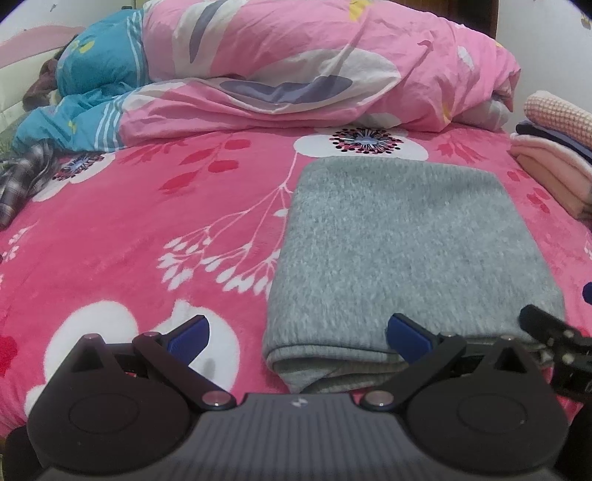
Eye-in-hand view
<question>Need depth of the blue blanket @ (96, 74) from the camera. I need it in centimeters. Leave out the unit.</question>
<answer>50.9</answer>
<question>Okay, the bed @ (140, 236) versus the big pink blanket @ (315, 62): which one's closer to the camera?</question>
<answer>bed</answer>
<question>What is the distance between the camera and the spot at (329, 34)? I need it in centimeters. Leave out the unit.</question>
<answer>37.5</answer>
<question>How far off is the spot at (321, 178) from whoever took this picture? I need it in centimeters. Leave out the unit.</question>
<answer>26.8</answer>
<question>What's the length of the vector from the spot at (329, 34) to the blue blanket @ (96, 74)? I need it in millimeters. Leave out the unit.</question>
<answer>669</answer>
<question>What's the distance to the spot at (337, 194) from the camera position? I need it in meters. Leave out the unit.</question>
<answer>0.254</answer>
